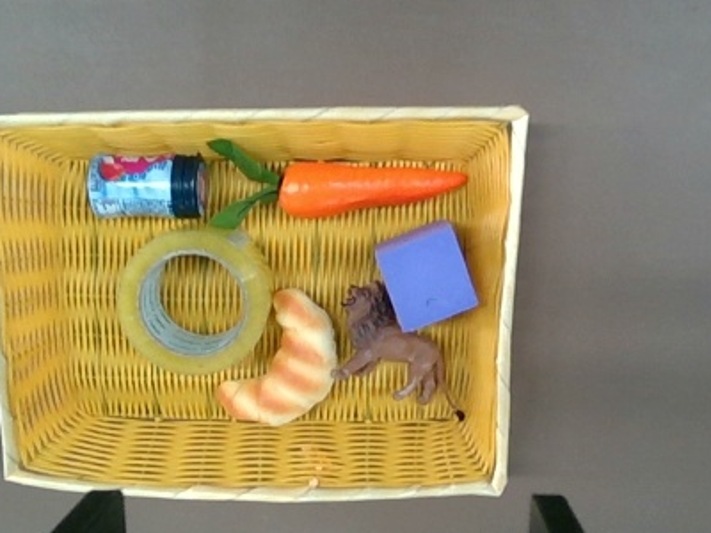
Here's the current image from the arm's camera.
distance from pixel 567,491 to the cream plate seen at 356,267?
I don't see the cream plate anywhere in the frame.
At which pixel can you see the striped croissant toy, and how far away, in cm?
283,366, 53.8 centimetres
